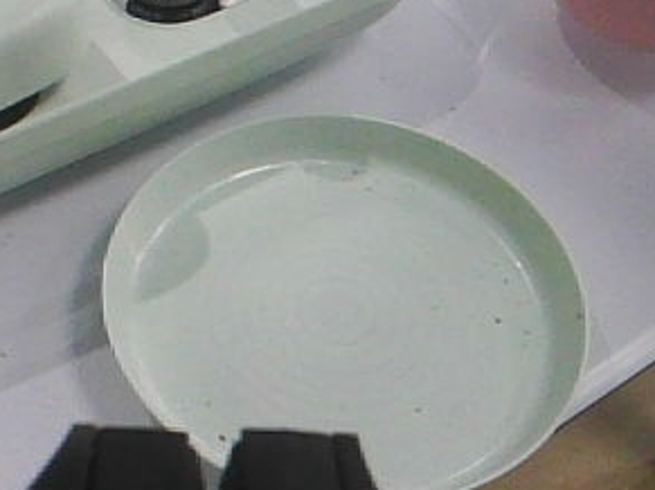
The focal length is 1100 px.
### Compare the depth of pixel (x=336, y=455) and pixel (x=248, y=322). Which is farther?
Comparing how far pixel (x=336, y=455) and pixel (x=248, y=322) are from the camera, the farther is pixel (x=248, y=322).

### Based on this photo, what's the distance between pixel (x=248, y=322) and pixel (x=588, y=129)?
A straight line from pixel (x=248, y=322) to pixel (x=588, y=129) would be 20.0 cm long.

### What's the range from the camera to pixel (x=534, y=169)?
The distance from the camera to pixel (x=534, y=169) is 51.0 cm.

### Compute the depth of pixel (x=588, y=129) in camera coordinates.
The camera is separated from pixel (x=588, y=129) by 53.1 cm.

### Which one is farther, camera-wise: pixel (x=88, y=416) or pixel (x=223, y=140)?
Of pixel (x=88, y=416) and pixel (x=223, y=140), the camera is farther from pixel (x=223, y=140).

